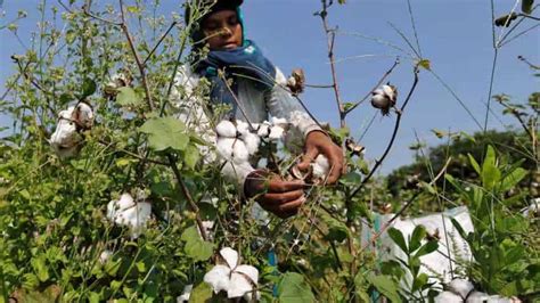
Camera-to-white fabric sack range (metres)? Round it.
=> 3.8
